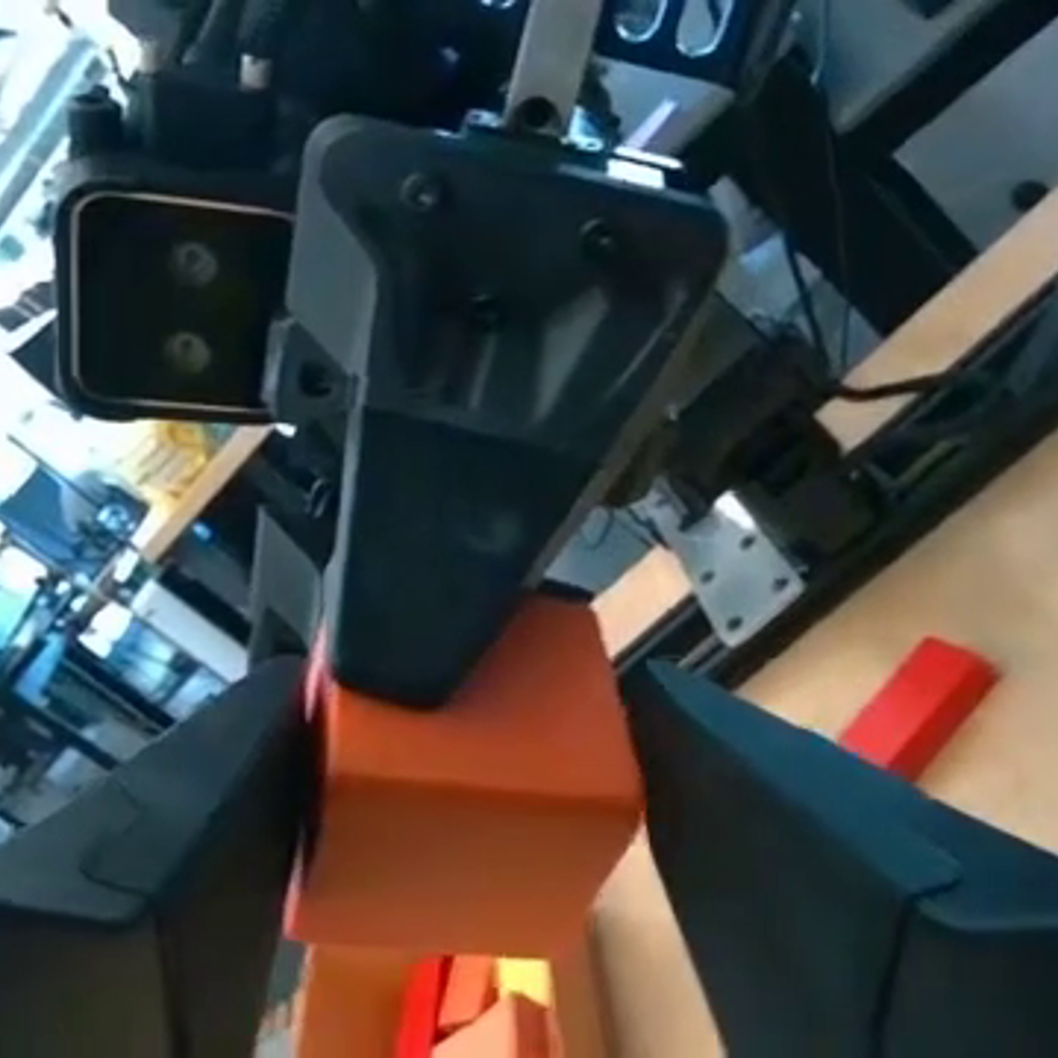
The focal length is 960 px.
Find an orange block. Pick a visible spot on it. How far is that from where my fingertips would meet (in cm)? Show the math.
Where the fingertips would meet: pixel (483, 703), depth: about 11.0 cm
Orange block: pixel (483, 792), depth: about 8.8 cm
Forward = object depth - fingertip depth = 8.8 - 11.0 = -2.2 cm
Right of the fingertips: about -0.2 cm
Down from the fingertips: about 0.4 cm
Distance = sqrt(forward^2 + right^2 + down^2) = sqrt((-2.2)^2 + (-0.2)^2 + 0.4^2) = 2.2 cm
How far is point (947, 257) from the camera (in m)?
0.788
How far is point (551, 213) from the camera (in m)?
0.125
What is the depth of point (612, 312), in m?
0.122
